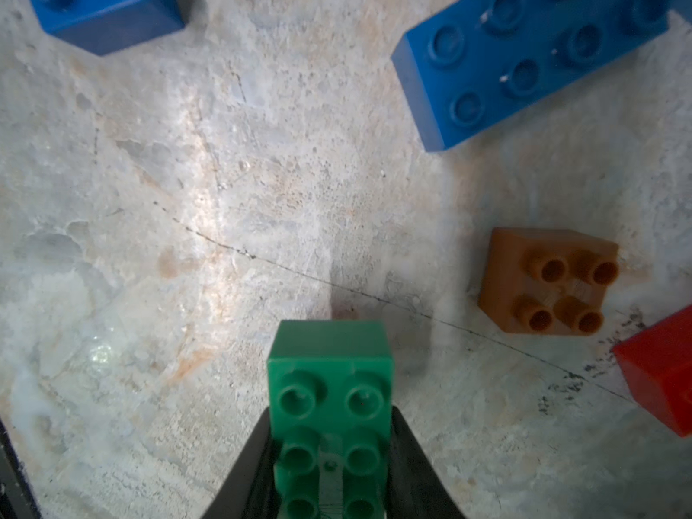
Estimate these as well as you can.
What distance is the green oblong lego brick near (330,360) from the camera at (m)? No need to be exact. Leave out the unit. 0.07
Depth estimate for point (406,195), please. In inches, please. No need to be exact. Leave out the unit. 4
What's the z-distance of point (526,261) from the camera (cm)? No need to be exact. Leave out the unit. 10
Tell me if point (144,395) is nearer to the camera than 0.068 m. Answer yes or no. no
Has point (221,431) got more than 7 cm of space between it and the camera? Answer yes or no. yes
